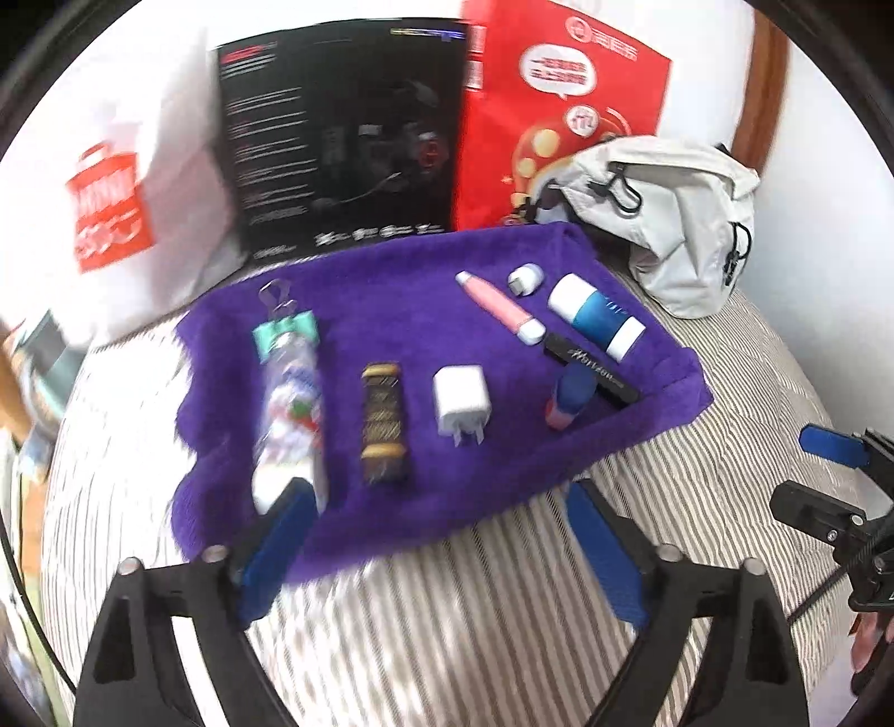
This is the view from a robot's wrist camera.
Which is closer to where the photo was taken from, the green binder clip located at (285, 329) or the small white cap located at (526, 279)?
Looks like the green binder clip.
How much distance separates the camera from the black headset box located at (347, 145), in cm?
It's about 22.7 centimetres away.
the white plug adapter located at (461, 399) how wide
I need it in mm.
That'd be about 29 millimetres.
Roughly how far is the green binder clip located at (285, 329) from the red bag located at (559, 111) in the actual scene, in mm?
Roughly 291 millimetres in a straight line.
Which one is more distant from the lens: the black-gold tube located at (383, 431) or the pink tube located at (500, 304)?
The pink tube, I'd say.
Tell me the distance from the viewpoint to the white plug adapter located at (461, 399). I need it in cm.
That's 18.2 centimetres.
